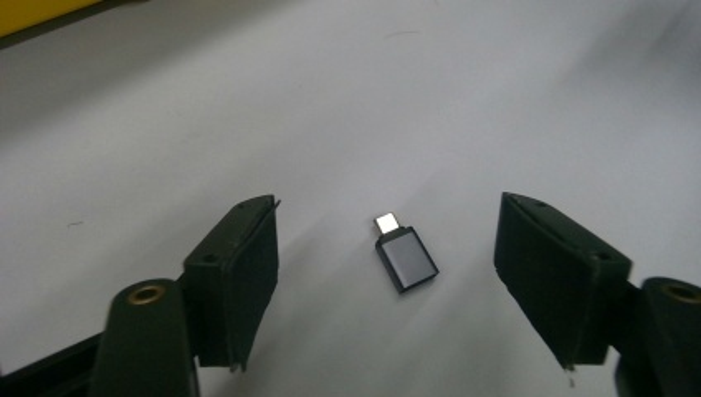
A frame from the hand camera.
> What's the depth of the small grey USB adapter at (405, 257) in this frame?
Around 11.7 cm.
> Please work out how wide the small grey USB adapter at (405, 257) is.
Around 1.4 cm.
